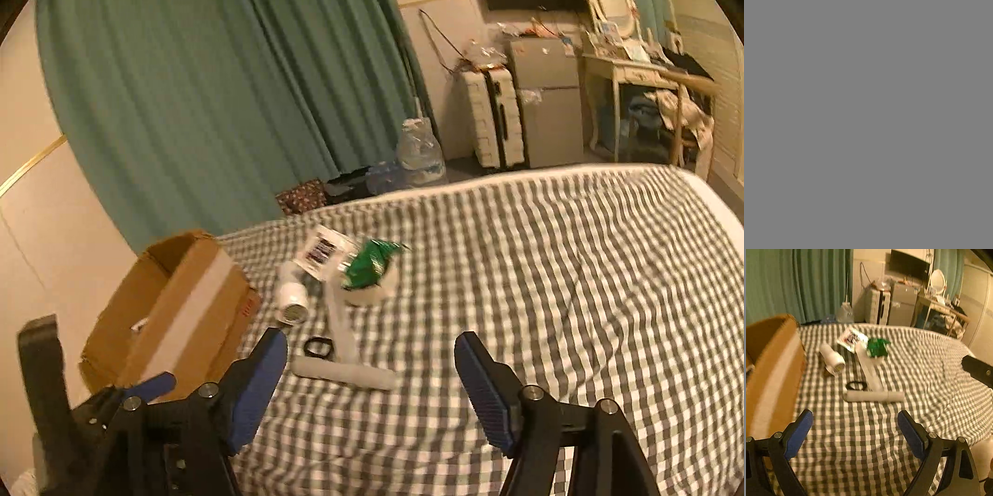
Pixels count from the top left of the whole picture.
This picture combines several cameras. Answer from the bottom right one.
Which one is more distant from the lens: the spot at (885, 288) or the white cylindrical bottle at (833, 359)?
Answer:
the spot at (885, 288)
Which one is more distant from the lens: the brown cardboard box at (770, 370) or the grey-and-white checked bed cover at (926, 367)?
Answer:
the grey-and-white checked bed cover
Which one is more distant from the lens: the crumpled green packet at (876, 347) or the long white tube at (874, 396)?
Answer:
the crumpled green packet
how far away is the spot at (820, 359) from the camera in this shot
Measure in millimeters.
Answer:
296 mm
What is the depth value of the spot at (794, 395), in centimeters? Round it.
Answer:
20 cm
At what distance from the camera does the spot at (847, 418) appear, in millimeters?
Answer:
204 mm
